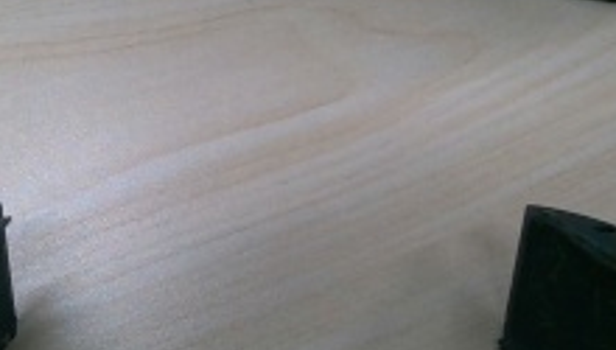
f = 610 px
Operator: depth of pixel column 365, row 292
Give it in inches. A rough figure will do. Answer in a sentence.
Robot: In camera coordinates, pixel column 365, row 292 has a depth of 4 in.
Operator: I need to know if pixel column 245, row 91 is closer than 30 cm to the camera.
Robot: Yes.
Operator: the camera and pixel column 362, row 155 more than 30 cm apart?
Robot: No.
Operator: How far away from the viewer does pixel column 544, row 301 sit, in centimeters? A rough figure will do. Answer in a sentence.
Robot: Along the camera's viewing axis, pixel column 544, row 301 is 9 cm out.
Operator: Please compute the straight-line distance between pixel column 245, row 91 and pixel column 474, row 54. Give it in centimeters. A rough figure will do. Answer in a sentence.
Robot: The distance of pixel column 245, row 91 from pixel column 474, row 54 is about 5 cm.
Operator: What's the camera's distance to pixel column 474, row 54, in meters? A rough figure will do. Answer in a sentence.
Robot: Measured from the camera, pixel column 474, row 54 is 0.14 m away.
